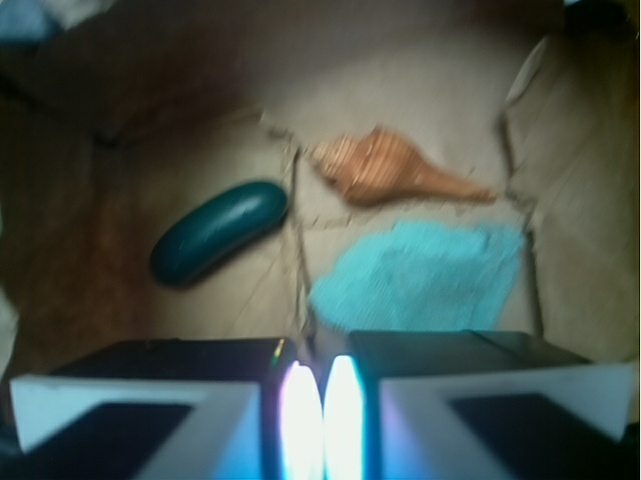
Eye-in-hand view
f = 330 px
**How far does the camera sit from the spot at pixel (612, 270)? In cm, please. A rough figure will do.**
It's roughly 13cm from the lens.

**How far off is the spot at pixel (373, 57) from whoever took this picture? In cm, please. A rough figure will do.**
Roughly 15cm.

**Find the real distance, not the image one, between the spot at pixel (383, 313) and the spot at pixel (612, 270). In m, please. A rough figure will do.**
Close to 0.10m.

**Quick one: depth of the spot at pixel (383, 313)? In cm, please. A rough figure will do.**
That's 15cm.

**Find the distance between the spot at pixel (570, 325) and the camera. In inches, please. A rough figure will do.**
5in, roughly.

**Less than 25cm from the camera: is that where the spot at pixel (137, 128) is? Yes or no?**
yes

